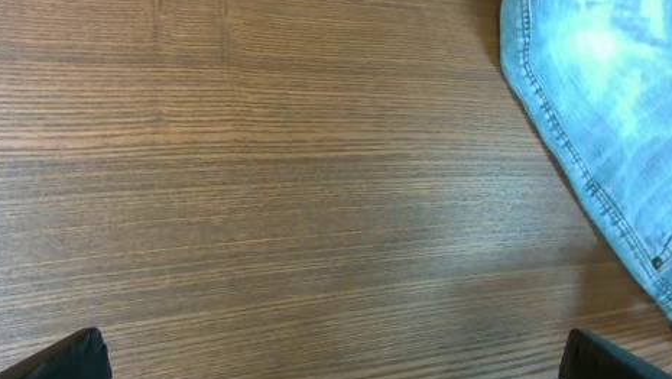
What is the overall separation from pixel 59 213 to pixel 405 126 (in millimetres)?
199

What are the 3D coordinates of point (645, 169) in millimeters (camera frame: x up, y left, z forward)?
(15, -235, 351)

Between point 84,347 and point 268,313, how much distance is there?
0.566 ft

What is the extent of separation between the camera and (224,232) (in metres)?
0.253

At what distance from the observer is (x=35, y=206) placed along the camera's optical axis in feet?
0.734

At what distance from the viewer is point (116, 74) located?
0.801ft

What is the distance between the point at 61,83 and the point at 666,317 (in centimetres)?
44.2

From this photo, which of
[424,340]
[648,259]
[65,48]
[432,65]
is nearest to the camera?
[65,48]

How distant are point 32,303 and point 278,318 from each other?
11.8 cm

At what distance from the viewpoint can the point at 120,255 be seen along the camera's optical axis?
0.234 m

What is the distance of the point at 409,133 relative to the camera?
301 millimetres

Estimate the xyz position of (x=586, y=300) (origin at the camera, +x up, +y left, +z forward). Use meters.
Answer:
(-0.079, -0.179, 0.334)

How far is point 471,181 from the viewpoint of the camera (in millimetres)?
312

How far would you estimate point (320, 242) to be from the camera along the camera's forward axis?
0.887 ft

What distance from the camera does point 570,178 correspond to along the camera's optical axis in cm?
34.3

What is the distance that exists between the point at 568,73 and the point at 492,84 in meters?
0.067

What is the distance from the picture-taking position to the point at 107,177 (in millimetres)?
236

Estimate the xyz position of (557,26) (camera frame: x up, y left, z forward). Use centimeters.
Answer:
(11.9, -16.2, 34.1)

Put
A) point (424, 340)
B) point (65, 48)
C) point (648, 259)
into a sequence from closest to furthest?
point (65, 48)
point (424, 340)
point (648, 259)

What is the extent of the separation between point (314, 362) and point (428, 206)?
0.384 ft

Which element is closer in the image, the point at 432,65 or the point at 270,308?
the point at 270,308

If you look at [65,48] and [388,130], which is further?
[388,130]

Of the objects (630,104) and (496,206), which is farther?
(630,104)
